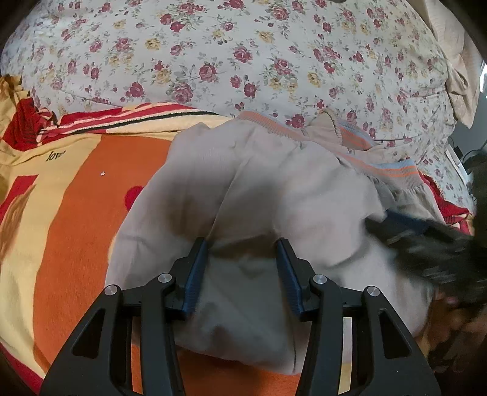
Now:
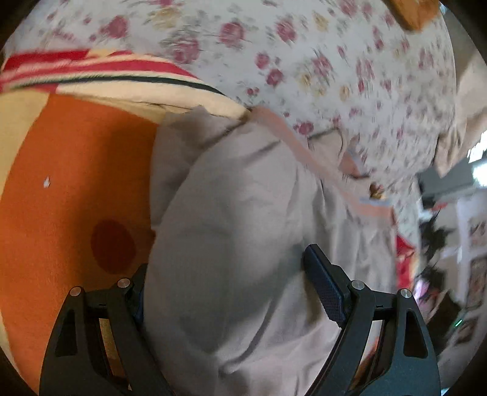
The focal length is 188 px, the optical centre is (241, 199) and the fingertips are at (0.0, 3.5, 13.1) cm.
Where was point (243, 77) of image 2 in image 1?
[227, 98]
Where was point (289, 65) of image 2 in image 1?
[256, 77]
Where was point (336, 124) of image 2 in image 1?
[323, 108]
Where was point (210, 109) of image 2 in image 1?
[209, 126]
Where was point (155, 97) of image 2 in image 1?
[171, 126]
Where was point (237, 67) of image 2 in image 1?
[220, 92]
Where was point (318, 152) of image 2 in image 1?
[312, 134]
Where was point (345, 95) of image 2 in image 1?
[316, 80]
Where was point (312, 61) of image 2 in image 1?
[273, 66]
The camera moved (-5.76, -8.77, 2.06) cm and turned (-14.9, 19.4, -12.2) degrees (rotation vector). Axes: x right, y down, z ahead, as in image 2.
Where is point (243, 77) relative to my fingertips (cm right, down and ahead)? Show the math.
In image 1: (227, 98)
Lens distortion: large, but it mostly cancels out here
With the camera's turn undone = (227, 98) rotated by (14.9, -19.4, 12.2) degrees = (184, 2)
Disparity in y = 2 - 77 = -75 px
Pixels from centre = 2 - 199 = -197 px
Depth = (focal length * move down - pixels from centre * move ahead) / disparity = (188 * (-8.77) - (-197) * 2.06) / (-75) = (-1648.76 - (-405.82)) / (-75) = -1242.94 / (-75) = 16.6 cm
Right of the camera ≈ 0.3 cm
Down from the camera ≈ -12.7 cm
From the fingertips = (right, down, depth) - fingertips = (0.3, -12.7, 16.6) - (0.0, 3.5, 13.1) = (0.3, -16.2, 3.5) cm
Would the fingertips close on that exact spot? no
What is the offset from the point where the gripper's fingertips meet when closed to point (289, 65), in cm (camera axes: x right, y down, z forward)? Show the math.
In image 1: (256, 77)
Lens distortion: large, but it mostly cancels out here
With the camera's turn undone = (256, 77) rotated by (14.9, -19.4, 12.2) degrees = (226, -9)
Disparity in y = -9 - 65 = -74 px
Pixels from centre = -9 - 199 = -208 px
Depth = (focal length * move down - pixels from centre * move ahead) / disparity = (188 * (-8.77) - (-208) * 2.06) / (-74) = (-1648.76 - (-428.48)) / (-74) = -1220.28 / (-74) = 16.5 cm
Right of the camera ≈ 5.3 cm
Down from the camera ≈ -14.9 cm
From the fingertips = (right, down, depth) - fingertips = (5.3, -14.9, 16.5) - (0.0, 3.5, 13.1) = (5.3, -18.4, 3.4) cm
Would the fingertips close on that exact spot? no
